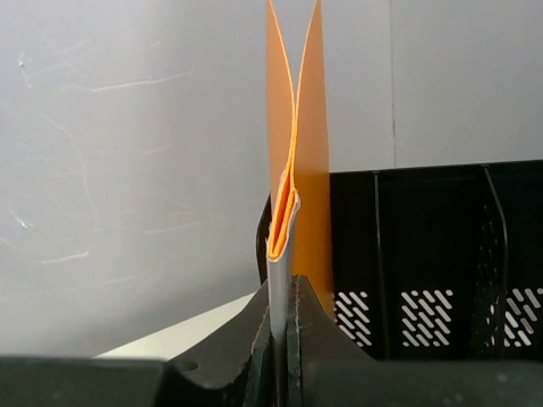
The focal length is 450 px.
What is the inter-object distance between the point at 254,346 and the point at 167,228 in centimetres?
52.9

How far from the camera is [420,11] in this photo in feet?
1.689

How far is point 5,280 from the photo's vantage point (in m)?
0.559

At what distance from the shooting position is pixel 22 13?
17.60 inches

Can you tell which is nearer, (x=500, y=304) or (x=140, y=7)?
(x=500, y=304)

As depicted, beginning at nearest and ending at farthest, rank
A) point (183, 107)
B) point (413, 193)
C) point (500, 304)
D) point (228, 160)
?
point (500, 304) → point (413, 193) → point (183, 107) → point (228, 160)

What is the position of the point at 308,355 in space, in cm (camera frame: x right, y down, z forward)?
(0.7, 2.9, 8.2)

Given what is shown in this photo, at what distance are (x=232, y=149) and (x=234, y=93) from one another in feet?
0.230

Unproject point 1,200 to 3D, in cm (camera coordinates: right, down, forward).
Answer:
(-29.9, -0.3, 51.6)

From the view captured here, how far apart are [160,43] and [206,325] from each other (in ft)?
1.198

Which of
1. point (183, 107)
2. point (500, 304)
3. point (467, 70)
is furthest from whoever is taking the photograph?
point (183, 107)

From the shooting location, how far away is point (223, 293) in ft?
2.240

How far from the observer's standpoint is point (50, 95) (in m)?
0.485

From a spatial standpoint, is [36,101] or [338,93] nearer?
[36,101]

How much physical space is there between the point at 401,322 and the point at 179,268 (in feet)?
1.079

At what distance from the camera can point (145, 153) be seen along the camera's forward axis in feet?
1.788

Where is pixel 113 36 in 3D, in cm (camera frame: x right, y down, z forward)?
(-16.0, -16.9, 47.9)

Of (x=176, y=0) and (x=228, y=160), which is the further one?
(x=228, y=160)

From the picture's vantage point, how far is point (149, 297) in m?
0.641

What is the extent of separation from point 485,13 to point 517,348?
33.6 cm

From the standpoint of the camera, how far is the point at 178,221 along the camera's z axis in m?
0.601

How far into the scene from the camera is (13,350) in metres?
0.607

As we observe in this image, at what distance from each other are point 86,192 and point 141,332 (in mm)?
241
